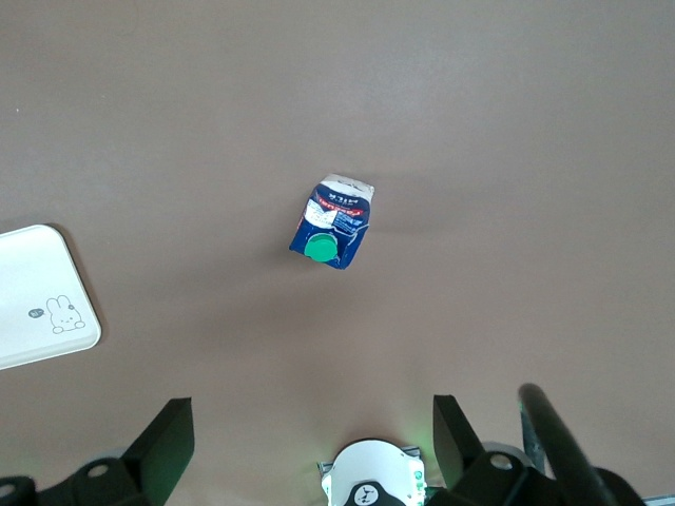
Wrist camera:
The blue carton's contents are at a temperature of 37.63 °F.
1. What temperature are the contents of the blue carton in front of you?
The contents of the blue carton are at 37.63 °F.
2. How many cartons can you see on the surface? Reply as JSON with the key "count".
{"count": 1}
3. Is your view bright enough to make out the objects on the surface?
Yes, the lighting is bright enough to make out the objects clearly.
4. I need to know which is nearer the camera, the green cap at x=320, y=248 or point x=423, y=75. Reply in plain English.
I'd say the green cap at x=320, y=248.
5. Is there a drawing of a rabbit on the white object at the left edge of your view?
Yes, the white object on the left has a rabbit drawn on it.
